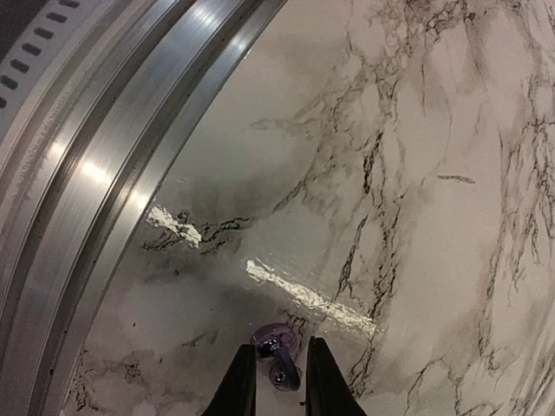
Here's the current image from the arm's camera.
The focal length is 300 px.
The spot at pixel (x=143, y=393) and the spot at pixel (x=457, y=63) differ in depth, and the closer of them is the spot at pixel (x=143, y=393).
Along the camera's viewing axis, the spot at pixel (x=186, y=405) is 11cm out.
From the viewpoint of this photo, the spot at pixel (x=174, y=303) is 11cm away.
The Euclidean distance from the spot at pixel (x=374, y=224) to the spot at pixel (x=143, y=393) measures 12cm.
Between the spot at pixel (x=457, y=63) and the spot at pixel (x=219, y=147), the distance is 15cm.
Along the camera's viewing axis, the spot at pixel (x=374, y=224) is 12cm out.
The camera is separated from the spot at pixel (x=219, y=147) by 12cm.
